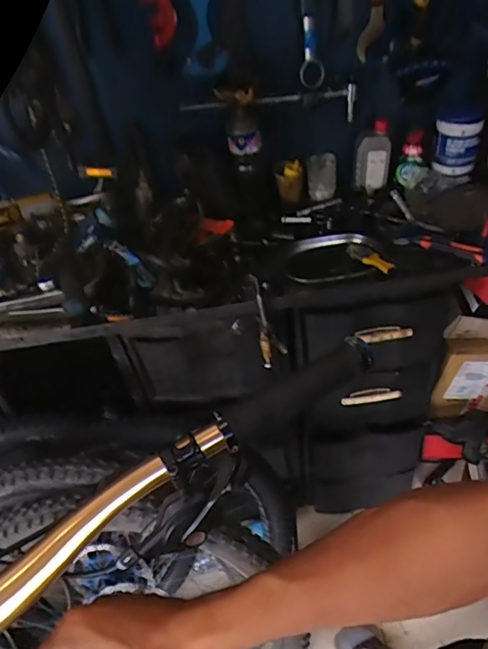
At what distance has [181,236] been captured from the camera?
3.585ft

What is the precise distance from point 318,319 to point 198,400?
0.329 m

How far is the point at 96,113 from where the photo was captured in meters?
1.101

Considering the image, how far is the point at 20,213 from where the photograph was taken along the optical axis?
1.051 meters

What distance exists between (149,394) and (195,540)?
0.802 m

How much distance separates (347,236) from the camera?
1052 millimetres

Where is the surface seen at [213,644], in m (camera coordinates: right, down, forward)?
(-0.020, 0.209, 0.313)

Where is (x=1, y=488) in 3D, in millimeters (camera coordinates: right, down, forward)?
(-454, 310, 938)

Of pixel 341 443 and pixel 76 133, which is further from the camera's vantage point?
pixel 341 443

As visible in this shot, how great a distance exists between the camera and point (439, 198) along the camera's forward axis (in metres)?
1.133

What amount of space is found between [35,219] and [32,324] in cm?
22.5

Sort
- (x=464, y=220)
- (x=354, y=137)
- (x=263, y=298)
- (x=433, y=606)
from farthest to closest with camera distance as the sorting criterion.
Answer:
(x=354, y=137)
(x=464, y=220)
(x=263, y=298)
(x=433, y=606)

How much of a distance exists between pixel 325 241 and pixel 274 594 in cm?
82.9

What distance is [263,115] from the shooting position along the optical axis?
3.543 ft

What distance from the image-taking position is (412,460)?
4.413 feet

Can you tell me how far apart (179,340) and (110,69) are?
569 mm

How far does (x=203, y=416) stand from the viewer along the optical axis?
3.644ft

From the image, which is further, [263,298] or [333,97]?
[333,97]

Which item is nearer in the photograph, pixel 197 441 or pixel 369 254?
pixel 197 441

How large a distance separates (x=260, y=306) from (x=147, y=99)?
0.511m

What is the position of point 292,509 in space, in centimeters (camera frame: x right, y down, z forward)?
(12.2, 46.5, 121.3)

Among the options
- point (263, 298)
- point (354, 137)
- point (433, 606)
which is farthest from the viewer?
point (354, 137)

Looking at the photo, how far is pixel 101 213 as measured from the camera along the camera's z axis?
1.018m
